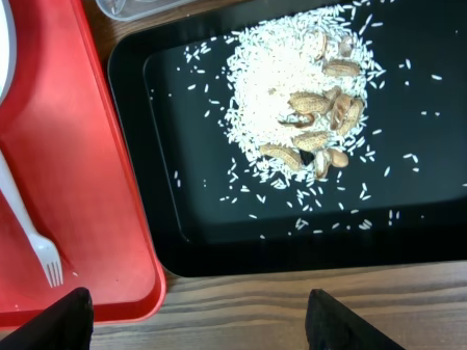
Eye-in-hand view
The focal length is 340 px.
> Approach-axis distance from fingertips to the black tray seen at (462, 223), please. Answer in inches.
5.5 in along the approach axis.
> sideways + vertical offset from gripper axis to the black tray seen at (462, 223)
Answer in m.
Shift 0.192 m to the right and 0.059 m down.
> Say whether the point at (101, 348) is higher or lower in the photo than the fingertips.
The point at (101, 348) is lower in the photo.
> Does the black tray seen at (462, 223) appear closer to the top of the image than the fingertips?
Yes.
